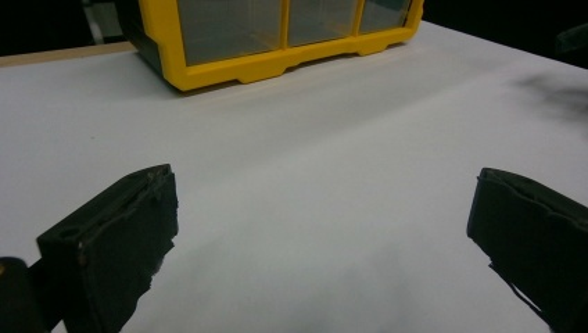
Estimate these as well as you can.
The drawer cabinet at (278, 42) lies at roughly 13.3 inches from the camera.
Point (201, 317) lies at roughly 5.5 inches from the camera.
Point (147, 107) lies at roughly 10.7 inches from the camera.
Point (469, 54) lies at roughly 18.4 inches from the camera.
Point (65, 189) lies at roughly 7.5 inches from the camera.
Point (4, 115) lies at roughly 9.5 inches from the camera.
